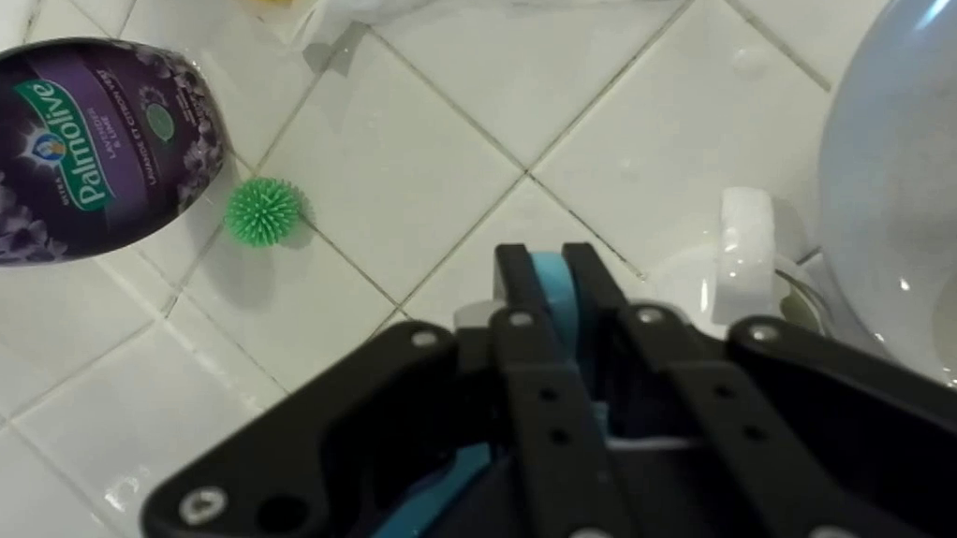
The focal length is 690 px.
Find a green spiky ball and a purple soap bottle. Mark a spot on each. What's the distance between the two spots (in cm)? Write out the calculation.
Green spiky ball: at (266, 199), depth ≈ 36.2 cm
Purple soap bottle: at (54, 155), depth ≈ 29.3 cm
Difference across the image ≈ 7.7 cm
Depth difference = 36.2 - 29.3 = 6.9 cm
Total distance = √(difference across the image² + depth difference²) = √(7.7² + 6.9²) = 10.3 cm
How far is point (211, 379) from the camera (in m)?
0.456
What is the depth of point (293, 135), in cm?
37.4
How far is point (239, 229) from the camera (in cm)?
36.5
